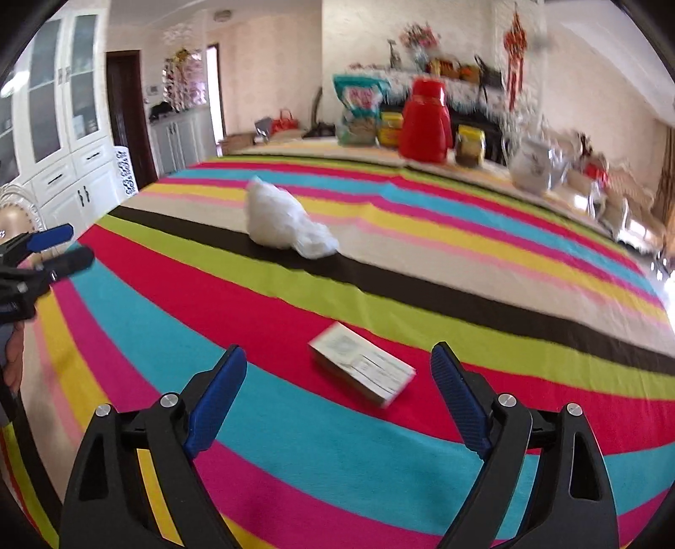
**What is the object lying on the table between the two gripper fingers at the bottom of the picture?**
A small flat box.

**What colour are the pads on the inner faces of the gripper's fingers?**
The pads are blue.

**How far is the crumpled white plastic bag at (287, 224) from me, looking through this camera in metres?**
I'd say 0.270 m.

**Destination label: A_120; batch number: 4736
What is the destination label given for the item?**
A_120

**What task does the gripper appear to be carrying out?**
The gripper appears to be positioned to pick up an item from the table.

